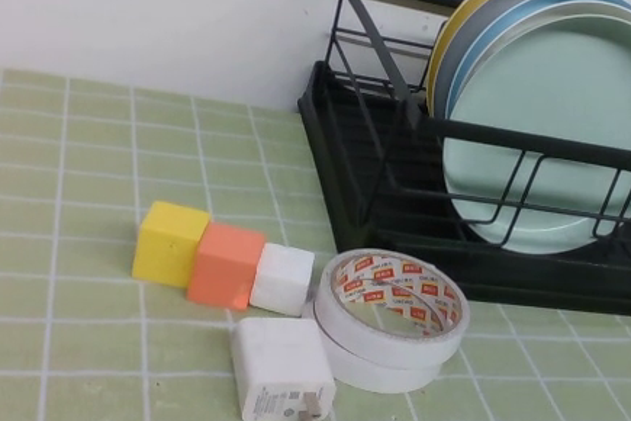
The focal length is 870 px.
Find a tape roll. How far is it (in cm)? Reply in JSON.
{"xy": [364, 285], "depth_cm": 56.8}
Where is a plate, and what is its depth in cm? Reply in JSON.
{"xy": [588, 77], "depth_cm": 67.6}
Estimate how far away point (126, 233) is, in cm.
57.4
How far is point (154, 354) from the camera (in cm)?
48.3
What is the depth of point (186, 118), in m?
0.739
